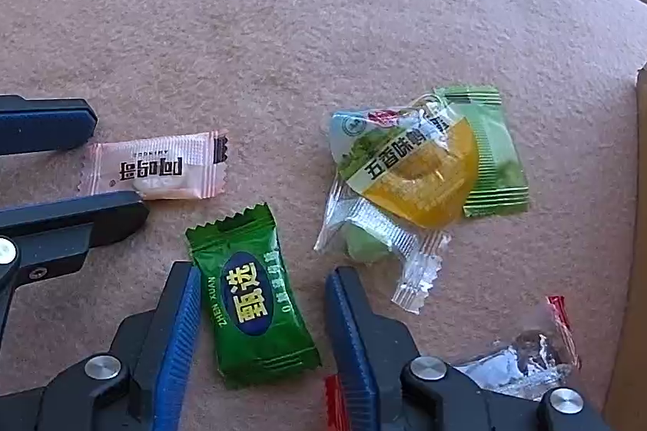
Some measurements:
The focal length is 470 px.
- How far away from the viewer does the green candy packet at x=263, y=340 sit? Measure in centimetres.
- It's roughly 11.4 centimetres from the lens.
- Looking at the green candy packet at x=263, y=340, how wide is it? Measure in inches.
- About 0.9 inches, judging by the image.
